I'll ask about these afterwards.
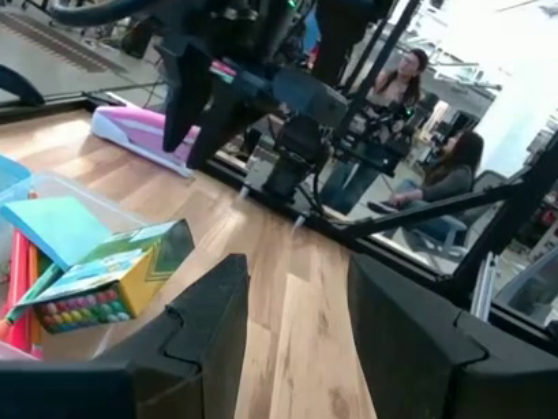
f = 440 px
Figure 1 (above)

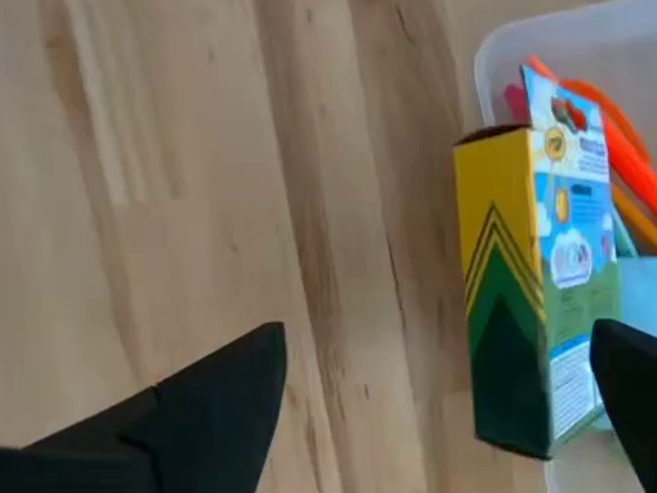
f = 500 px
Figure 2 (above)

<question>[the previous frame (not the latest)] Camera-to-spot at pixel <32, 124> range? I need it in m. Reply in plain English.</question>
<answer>About 0.58 m from the camera.</answer>
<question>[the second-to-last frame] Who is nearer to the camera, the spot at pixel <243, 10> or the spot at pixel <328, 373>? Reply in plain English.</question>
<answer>The closer one is the spot at pixel <243, 10>.</answer>
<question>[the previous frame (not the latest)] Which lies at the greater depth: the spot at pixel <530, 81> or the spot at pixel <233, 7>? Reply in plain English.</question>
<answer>I'd go with the spot at pixel <530, 81>.</answer>
